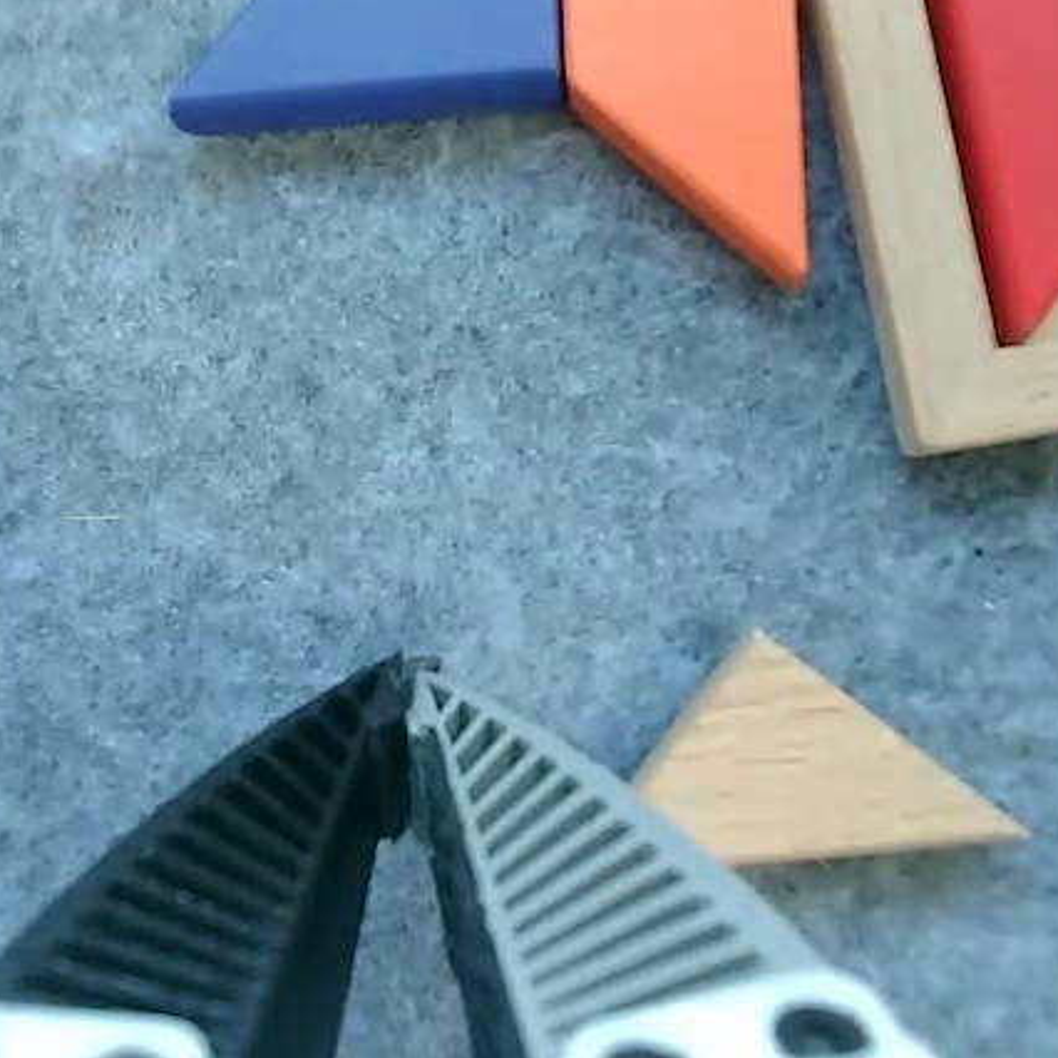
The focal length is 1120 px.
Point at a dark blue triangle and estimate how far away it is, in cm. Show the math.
Pixel: (381, 31)
Opposite edges: (216, 38), (557, 10)
Size in pixels = √((557 - 216)² + (38 - 10)²) = 342 px
True size ≈ 3.9 cm
Distance = focal length · true size / size in pixels = 1120 · 3.9 / 342 = 12.8 cm
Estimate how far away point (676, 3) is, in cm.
12.0
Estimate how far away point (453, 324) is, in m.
0.13
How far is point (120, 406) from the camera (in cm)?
13.5
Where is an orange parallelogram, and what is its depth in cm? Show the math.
Pixel: (694, 68)
Opposite edges: (576, 112), (802, 103)
Size in pixels = √((802 - 576)² + (112 - 103)²) = 226 px
True size ≈ 2.4 cm
Distance = focal length · true size / size in pixels = 1120 · 2.4 / 226 = 11.9 cm
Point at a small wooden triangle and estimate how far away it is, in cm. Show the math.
Pixel: (808, 771)
Opposite edges: (785, 862), (888, 725)
Size in pixels = √((888 - 785)² + (862 - 725)²) = 171 px
True size ≈ 1.7 cm
Distance = focal length · true size / size in pixels = 1120 · 1.7 / 171 = 11.1 cm
